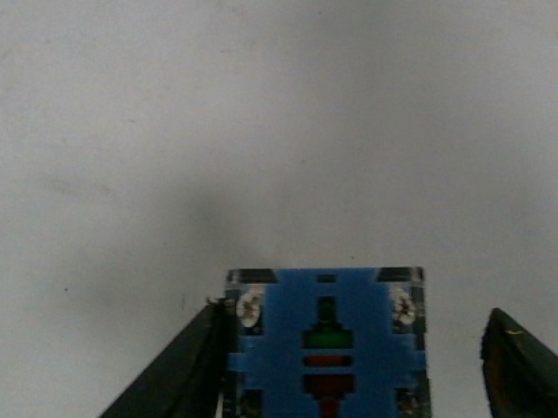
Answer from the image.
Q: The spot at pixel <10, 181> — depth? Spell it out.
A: Seventeen centimetres
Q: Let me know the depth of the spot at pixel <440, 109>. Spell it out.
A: Seventeen centimetres
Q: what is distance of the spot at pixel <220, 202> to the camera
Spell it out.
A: Seventeen centimetres
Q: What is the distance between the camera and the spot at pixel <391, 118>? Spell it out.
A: Seventeen centimetres
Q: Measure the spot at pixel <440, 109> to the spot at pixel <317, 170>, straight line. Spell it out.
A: Five centimetres
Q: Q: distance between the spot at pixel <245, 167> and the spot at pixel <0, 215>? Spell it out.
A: Eight centimetres
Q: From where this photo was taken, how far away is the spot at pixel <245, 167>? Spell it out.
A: Seventeen centimetres
